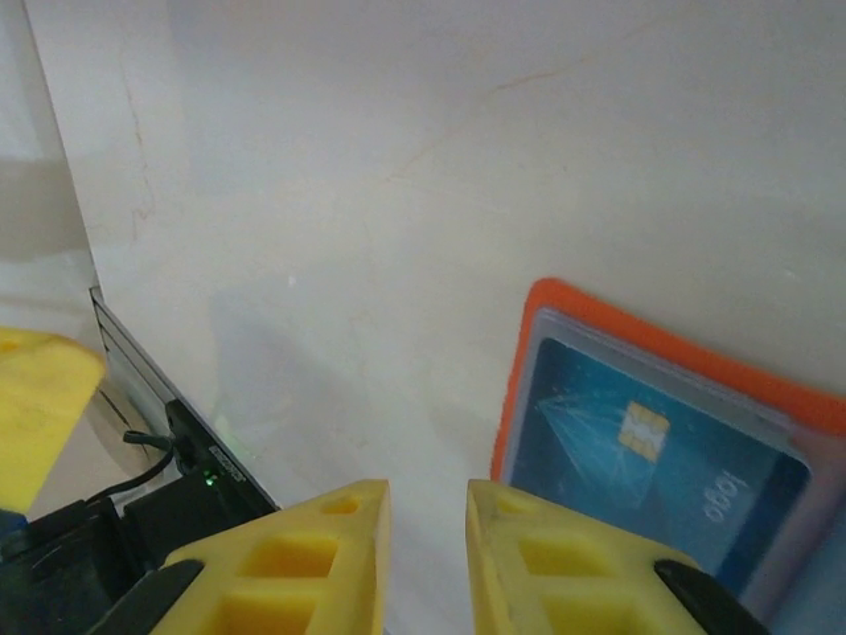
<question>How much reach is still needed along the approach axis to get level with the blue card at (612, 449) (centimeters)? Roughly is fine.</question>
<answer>2 cm</answer>
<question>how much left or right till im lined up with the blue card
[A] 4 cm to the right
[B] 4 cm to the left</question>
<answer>A</answer>
